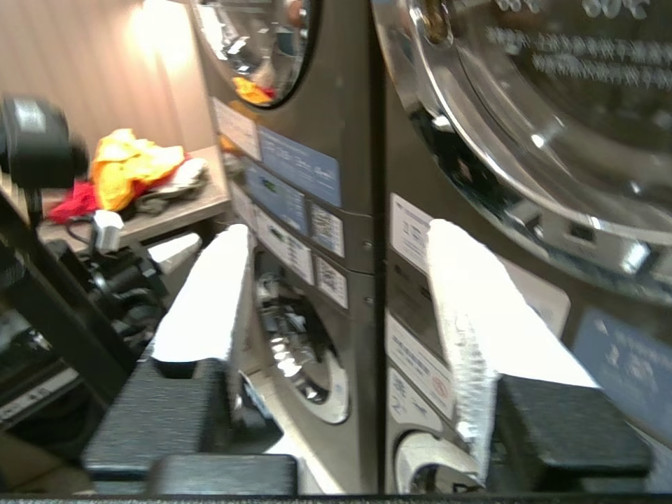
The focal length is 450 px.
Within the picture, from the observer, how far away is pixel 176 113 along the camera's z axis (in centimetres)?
176.9

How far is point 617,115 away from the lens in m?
0.364

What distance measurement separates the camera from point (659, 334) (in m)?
0.399

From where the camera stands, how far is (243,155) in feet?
3.513

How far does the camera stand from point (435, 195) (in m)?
0.566

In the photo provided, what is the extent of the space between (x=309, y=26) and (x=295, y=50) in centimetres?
5.6

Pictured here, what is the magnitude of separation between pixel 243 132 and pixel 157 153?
0.580 metres

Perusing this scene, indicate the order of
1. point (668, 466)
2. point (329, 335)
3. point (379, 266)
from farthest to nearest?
point (329, 335), point (379, 266), point (668, 466)

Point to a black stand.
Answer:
(14, 176)

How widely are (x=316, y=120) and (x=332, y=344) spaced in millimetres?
556

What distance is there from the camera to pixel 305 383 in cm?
139.0

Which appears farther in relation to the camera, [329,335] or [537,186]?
[329,335]

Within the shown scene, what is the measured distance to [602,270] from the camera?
40.9 centimetres

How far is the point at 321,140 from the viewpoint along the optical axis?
0.760 metres

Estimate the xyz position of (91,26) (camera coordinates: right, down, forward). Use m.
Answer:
(-0.850, -0.780, 1.504)

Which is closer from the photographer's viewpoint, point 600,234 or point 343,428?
point 600,234

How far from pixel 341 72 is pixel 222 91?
1.587ft

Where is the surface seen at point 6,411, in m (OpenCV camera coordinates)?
(-0.459, 0.222, 0.593)
